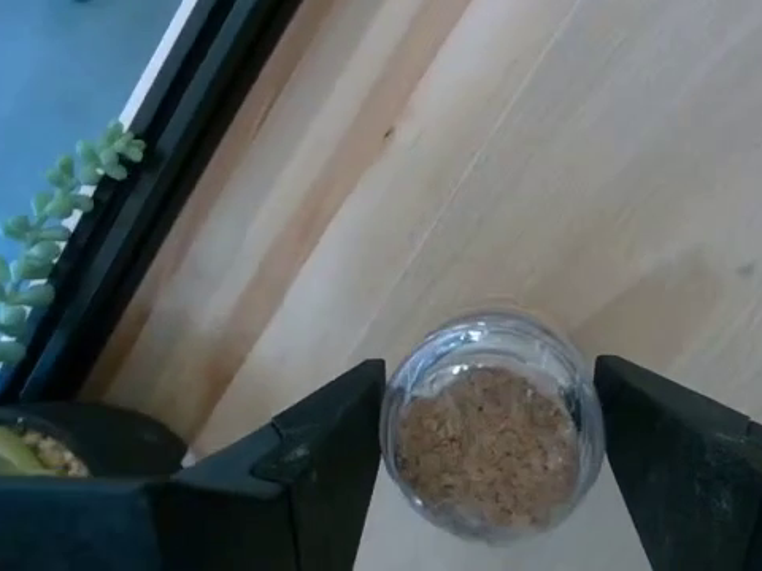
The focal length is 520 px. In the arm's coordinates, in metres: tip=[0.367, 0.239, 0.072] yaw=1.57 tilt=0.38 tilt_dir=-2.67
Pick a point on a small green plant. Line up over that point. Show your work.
Small green plant: pixel (24, 318)
Going straight down, the gripper lands at: (487, 379)
Gap right in the image ~ -0.174 m
Gap up in the image ~ 0.009 m
Image right, in the arm's axes = (cos(yaw), sin(yaw)) = (cos(1.57), sin(1.57)) = (0.001, 1.000)
Image up, in the arm's axes = (-sin(yaw), cos(yaw)) = (-1.000, 0.001)
Move = gap right * image right + gap up * image up = -0.174 * (0.001, 1.000) + 0.009 * (-1.000, 0.001) = (-0.009, -0.174) m
Goal = tip + move = (0.367, 0.239) + (-0.009, -0.174) = (0.358, 0.065) m
Length of the move = sqrt((-0.009)**2 + (-0.174)**2) = 0.174 m
Lined up already (within 0.02 m)? 0.174 >= 0.02, so no
